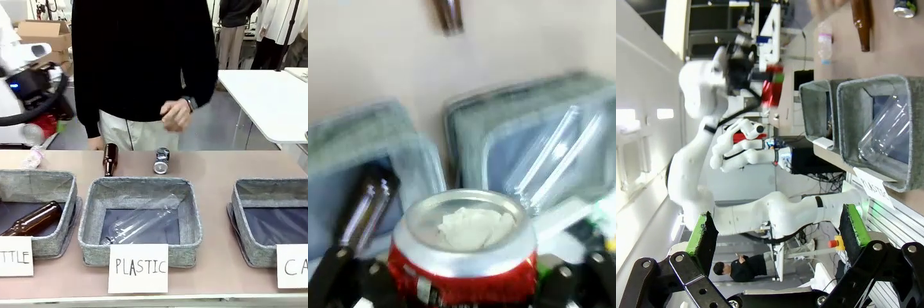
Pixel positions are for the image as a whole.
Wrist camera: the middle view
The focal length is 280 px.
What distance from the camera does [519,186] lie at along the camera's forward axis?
49.0 centimetres

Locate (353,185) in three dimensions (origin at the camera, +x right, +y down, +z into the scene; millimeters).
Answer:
(-132, 39, 330)

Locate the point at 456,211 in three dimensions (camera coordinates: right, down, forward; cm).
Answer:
(-0.2, 2.5, 12.1)

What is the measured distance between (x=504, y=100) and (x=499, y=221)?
11.25 inches

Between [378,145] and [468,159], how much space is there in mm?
139

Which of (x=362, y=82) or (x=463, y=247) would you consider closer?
(x=463, y=247)

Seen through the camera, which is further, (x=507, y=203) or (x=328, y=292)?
(x=507, y=203)

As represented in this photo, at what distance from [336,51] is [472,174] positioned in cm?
21.2

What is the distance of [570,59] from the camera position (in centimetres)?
45.5

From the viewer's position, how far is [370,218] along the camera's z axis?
0.31m

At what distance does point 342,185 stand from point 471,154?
161mm

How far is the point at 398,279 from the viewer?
98 mm

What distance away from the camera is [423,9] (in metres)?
0.31

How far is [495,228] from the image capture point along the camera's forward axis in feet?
0.36

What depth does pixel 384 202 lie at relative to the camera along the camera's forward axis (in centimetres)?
31.2

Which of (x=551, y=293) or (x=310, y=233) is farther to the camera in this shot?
(x=310, y=233)

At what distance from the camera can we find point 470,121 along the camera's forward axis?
335 mm
